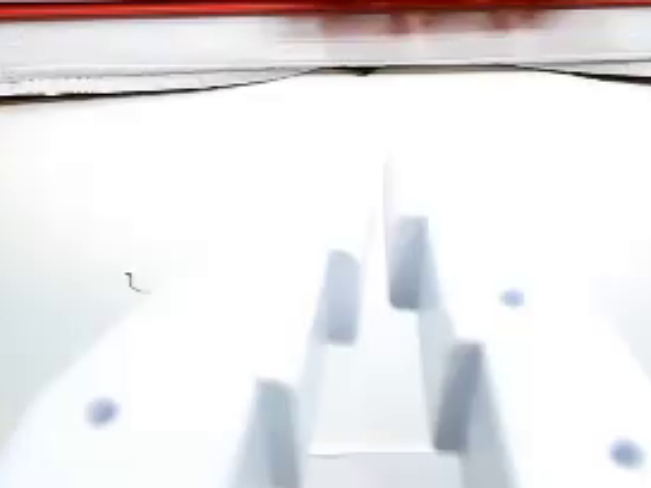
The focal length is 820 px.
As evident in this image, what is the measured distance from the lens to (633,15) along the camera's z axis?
271 millimetres

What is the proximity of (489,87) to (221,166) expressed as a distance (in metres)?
0.095

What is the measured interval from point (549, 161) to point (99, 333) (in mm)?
155

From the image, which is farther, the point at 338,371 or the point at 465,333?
the point at 338,371

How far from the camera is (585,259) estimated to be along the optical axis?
0.275 m

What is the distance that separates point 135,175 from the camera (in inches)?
10.60

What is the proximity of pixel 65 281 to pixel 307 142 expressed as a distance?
0.089m

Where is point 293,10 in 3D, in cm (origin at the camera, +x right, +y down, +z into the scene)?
(-1.0, -7.6, 26.2)

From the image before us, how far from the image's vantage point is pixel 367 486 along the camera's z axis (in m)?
0.262

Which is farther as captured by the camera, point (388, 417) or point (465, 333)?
point (388, 417)

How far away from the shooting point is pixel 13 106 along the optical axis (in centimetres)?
27.0

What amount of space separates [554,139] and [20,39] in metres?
0.180

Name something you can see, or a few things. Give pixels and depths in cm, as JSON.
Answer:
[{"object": "white tabletop", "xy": [116, 197], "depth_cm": 26.8}]

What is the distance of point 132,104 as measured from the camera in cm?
27.2

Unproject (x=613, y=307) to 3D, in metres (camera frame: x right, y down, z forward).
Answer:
(0.090, 0.019, 0.273)

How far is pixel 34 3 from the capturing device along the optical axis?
25.4 cm

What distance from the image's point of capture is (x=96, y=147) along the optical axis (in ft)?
0.885
